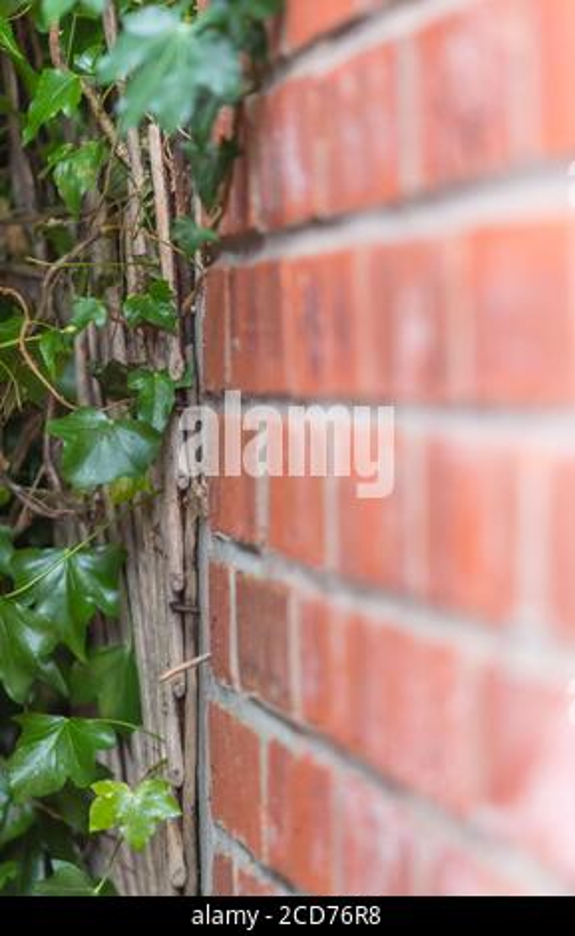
For this image, determine the depth of the ivy leaf seen at (x=170, y=68).
1) 74 cm
2) 182 cm
3) 116 cm
4) 47 cm
1
Would you say the red brick seen at (x=414, y=711) lies more than 90 cm from where the camera is?
1) No
2) Yes
1
Point (x=313, y=789) or the green leaf seen at (x=104, y=447), farther from camera?
1) the green leaf seen at (x=104, y=447)
2) point (x=313, y=789)
1
Not the pixel distance, the real one: how far is the ivy leaf seen at (x=170, y=68) from the red brick seen at (x=414, y=711)?
1) 29 cm
2) 59 cm
1
Taking depth into account, what's the distance between the green leaf seen at (x=104, y=447) and point (x=416, y=582)?
1) 5 cm
2) 38 cm
3) 10 cm
4) 19 cm
2
Compare point (x=313, y=580) with point (x=474, y=315): which one is closer to the camera?
1) point (x=313, y=580)
2) point (x=474, y=315)
2
distance from camera to point (x=416, y=582)?
1) 14 cm
2) 65 cm
3) 24 cm
4) 39 cm
2
